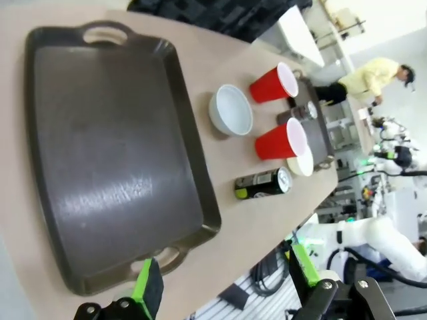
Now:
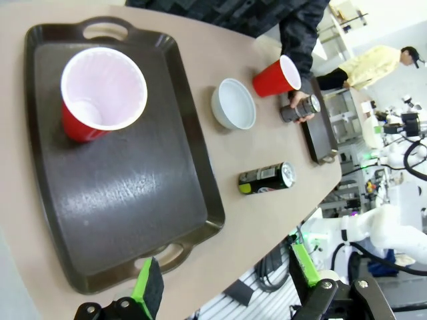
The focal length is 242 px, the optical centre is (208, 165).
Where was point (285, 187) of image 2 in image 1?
[281, 192]
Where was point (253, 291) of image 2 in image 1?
[248, 295]
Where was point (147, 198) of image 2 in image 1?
[144, 202]
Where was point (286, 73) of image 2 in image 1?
[283, 80]
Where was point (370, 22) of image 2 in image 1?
[368, 29]
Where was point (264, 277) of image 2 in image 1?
[260, 282]
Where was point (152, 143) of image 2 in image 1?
[150, 148]
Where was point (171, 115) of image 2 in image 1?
[168, 119]
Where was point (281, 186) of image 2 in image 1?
[277, 191]
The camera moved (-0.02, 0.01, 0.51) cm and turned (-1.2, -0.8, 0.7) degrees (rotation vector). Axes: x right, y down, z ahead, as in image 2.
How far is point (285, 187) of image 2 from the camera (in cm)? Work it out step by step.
Same point in image 1: (281, 192)
Lens distortion: small
Without the rotation = (281, 192) rotated by (1.2, 0.8, -0.7) degrees = (285, 186)
Disparity in y = 186 - 187 = -1 px, too small to triangulate
Depth: about 44.1 cm
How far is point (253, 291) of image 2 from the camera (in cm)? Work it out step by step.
Same point in image 1: (248, 295)
Lens distortion: too large to triangulate
Depth: about 72.2 cm
